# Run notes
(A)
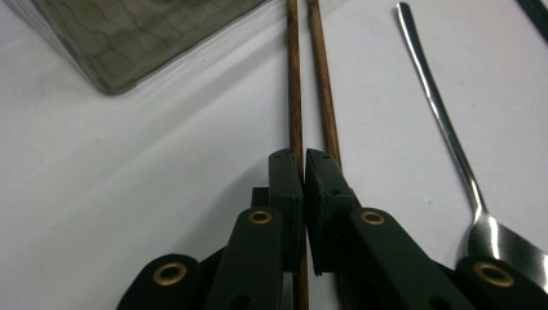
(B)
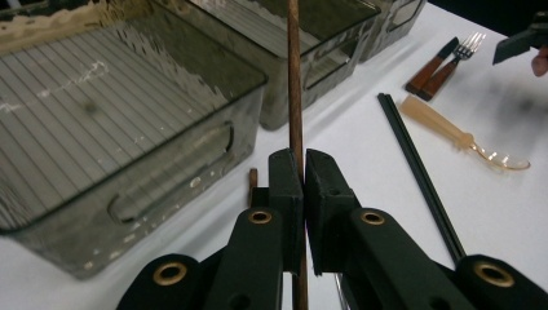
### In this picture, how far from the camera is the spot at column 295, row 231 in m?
0.08

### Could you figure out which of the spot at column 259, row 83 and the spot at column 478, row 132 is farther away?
spot at column 478, row 132

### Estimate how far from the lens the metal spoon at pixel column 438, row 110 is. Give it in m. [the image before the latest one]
0.14

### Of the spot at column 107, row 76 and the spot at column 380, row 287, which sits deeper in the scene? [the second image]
spot at column 107, row 76

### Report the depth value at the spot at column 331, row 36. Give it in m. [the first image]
0.16

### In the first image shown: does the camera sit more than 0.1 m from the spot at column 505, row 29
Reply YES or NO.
YES

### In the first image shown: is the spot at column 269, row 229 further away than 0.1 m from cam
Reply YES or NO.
NO

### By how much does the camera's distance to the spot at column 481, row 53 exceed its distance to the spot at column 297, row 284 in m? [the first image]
0.08

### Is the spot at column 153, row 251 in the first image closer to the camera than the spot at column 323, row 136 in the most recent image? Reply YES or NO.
YES

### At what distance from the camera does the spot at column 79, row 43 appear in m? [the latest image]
0.29

